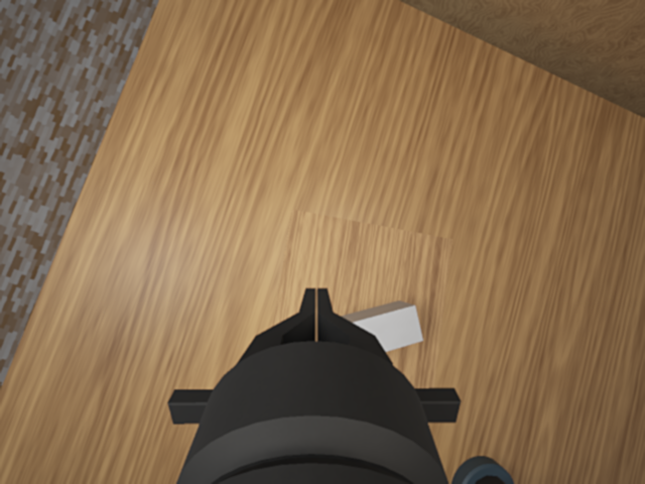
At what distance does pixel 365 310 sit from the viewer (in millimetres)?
431

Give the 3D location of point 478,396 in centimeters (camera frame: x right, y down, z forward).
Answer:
(22.8, 22.6, 46.0)

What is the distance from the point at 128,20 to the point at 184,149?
39.40 inches

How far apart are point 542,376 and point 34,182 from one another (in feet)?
4.503

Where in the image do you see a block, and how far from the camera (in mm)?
[390,324], 389 mm

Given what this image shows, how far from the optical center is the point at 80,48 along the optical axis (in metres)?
1.011

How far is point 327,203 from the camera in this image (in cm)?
43.5

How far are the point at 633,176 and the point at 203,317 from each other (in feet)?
2.366

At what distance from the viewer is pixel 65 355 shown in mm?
368

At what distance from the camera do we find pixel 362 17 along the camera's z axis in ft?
1.506

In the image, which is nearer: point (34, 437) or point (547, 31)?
point (34, 437)

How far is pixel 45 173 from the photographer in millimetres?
975

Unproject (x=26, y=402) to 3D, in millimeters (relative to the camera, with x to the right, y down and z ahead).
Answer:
(-337, 183, 359)

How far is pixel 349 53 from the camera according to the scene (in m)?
0.452

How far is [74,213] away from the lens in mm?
378

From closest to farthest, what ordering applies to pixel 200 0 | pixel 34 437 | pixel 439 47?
pixel 34 437 → pixel 200 0 → pixel 439 47

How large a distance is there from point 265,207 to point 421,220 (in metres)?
0.225

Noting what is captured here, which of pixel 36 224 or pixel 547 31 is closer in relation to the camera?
pixel 547 31
